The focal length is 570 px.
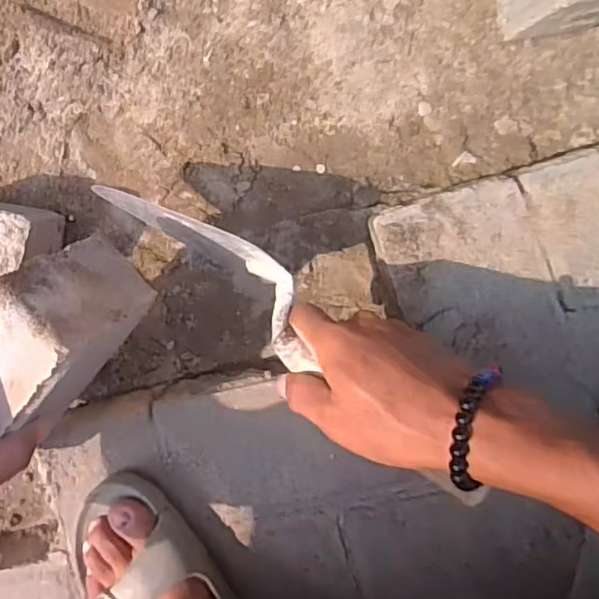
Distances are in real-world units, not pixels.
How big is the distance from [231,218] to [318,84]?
0.446 feet

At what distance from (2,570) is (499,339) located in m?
0.443

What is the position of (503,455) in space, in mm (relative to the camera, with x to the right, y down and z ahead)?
(88, 67, 307)

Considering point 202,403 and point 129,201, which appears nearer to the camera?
point 129,201

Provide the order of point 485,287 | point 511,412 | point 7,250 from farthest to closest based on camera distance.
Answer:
1. point 485,287
2. point 7,250
3. point 511,412

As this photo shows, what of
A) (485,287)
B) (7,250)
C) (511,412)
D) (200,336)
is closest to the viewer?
(511,412)

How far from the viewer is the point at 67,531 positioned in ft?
1.574

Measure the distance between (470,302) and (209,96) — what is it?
0.260 m

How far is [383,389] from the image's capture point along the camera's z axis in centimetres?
32.6

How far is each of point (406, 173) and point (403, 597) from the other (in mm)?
324

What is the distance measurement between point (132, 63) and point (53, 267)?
0.789 feet

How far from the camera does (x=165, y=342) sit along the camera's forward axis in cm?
51.6

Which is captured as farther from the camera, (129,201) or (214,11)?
(214,11)

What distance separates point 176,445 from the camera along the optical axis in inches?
18.68

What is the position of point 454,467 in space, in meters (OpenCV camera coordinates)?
(0.067, 0.076, 0.311)

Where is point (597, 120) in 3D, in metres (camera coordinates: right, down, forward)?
(0.220, -0.143, 0.484)

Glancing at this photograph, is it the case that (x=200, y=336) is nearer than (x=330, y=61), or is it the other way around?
(x=330, y=61)

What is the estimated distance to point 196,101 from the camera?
18.46 inches

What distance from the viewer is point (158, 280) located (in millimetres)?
503

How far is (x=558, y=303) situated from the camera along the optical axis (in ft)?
1.519

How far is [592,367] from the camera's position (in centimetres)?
47.0

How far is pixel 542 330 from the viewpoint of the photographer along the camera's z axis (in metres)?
0.465

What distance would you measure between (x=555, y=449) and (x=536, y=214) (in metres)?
0.199
